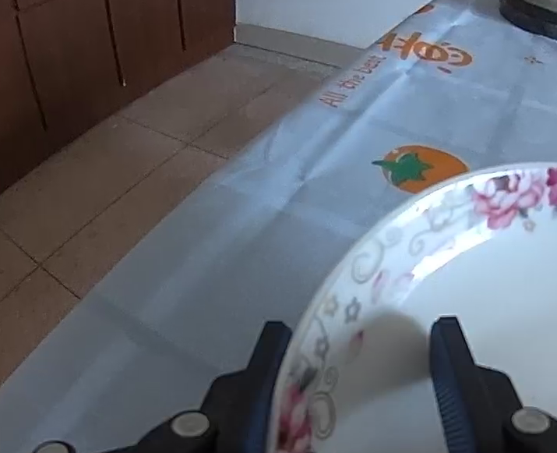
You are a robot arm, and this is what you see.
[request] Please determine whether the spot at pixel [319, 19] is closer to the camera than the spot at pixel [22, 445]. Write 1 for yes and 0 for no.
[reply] 0
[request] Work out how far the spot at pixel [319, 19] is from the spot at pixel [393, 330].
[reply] Looks like 7.4 ft.
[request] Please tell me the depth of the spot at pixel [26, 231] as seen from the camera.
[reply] Approximately 4.9 ft.
